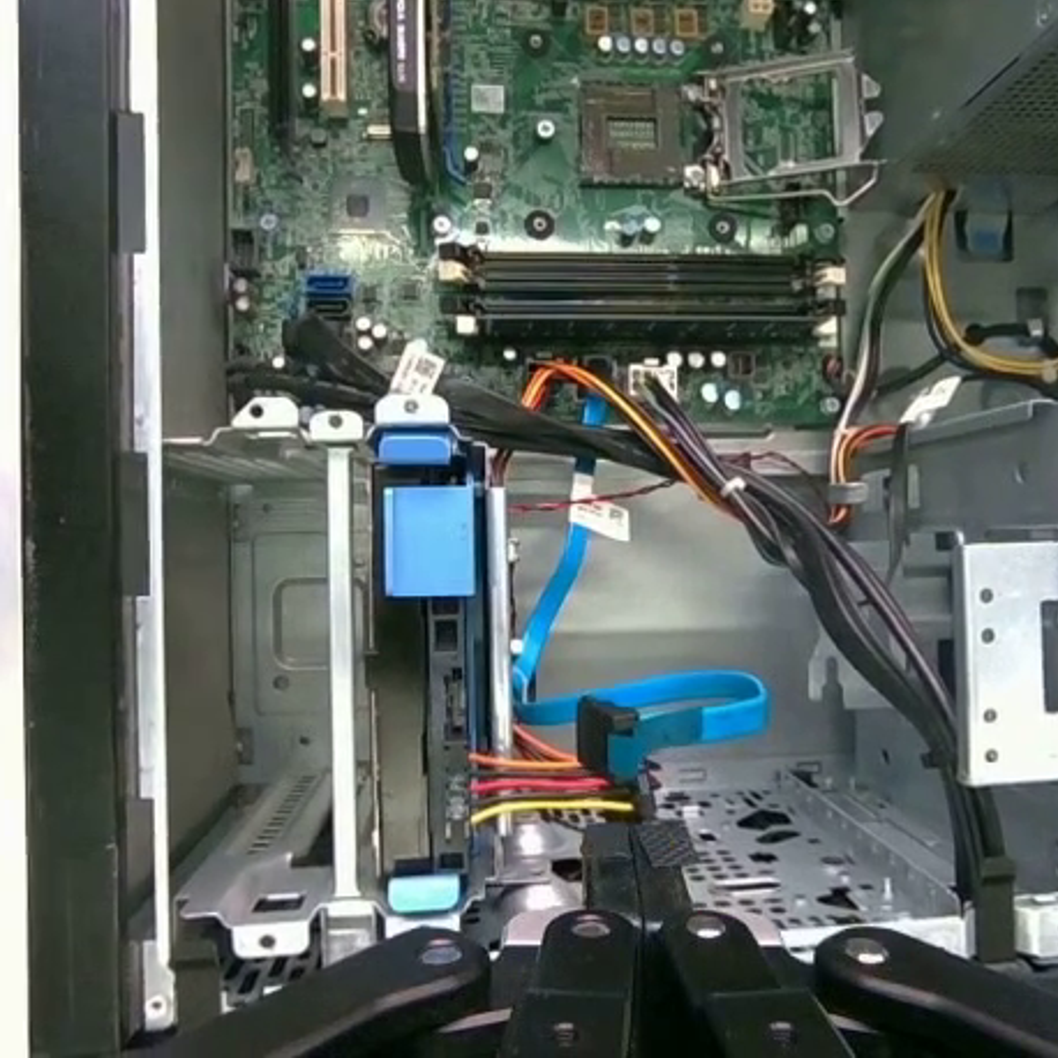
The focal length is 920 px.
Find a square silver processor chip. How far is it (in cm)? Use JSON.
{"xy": [488, 98], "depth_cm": 36.7}
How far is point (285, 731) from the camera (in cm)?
36.3
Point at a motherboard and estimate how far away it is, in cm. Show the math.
Pixel: (513, 158)
Opposite edges: (232, 189), (846, 189)
Span in pixels = 846 − 232 = 614 px
Actual span ≈ 24.3 cm
Depth = focal length × actual span ÷ span in pixels = 920 × 24.3 ÷ 614 = 36.4 cm
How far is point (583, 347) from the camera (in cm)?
36.5
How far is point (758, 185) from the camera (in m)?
0.375
